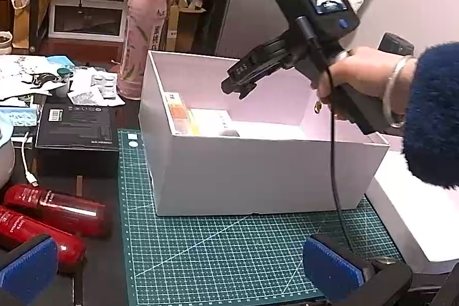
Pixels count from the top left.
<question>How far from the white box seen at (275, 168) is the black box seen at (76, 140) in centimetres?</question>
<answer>It's about 23 cm.</answer>
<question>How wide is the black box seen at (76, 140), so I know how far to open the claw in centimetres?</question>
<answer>Looks like 10 cm.</answer>
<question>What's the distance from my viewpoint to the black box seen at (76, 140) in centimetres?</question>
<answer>Maybe 44 cm.</answer>
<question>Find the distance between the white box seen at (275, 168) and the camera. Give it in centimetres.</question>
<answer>The white box seen at (275, 168) sits about 41 cm away.</answer>
